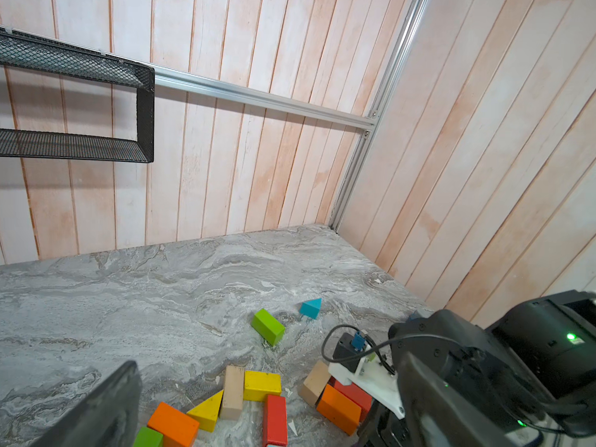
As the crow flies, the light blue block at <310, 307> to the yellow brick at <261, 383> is twenty centimetres.
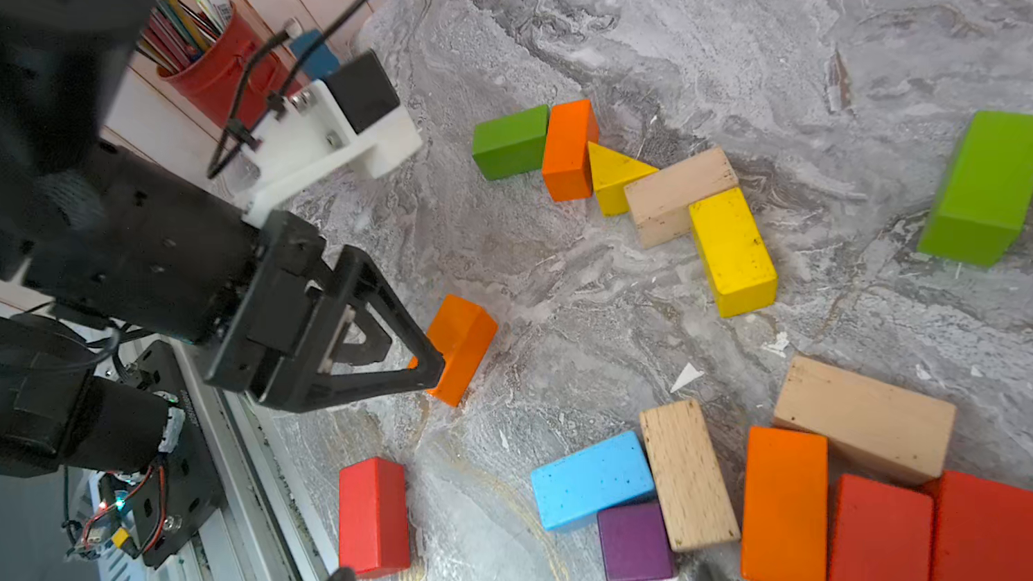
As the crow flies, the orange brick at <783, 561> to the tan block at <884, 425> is seven centimetres.
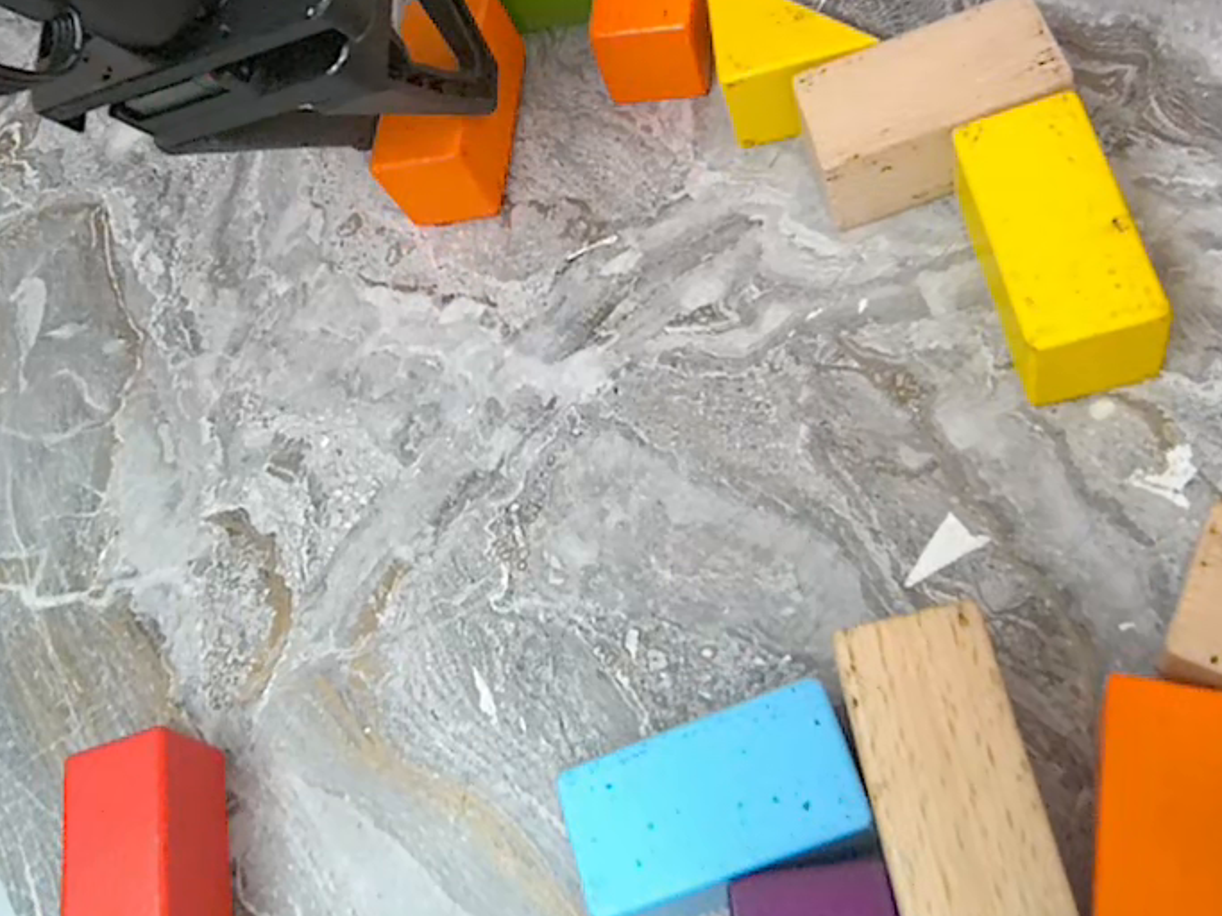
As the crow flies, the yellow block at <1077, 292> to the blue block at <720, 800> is twelve centimetres.
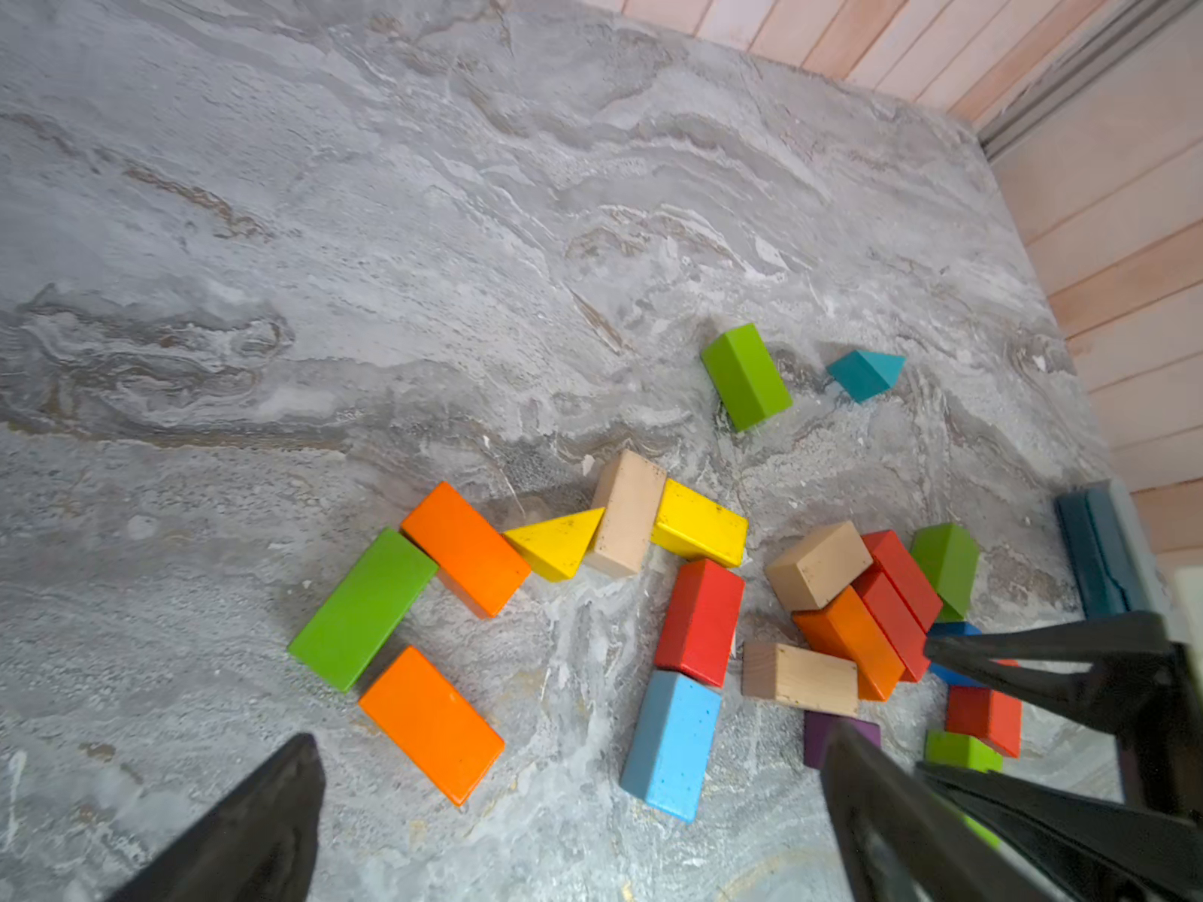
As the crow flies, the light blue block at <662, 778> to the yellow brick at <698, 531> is twelve centimetres.
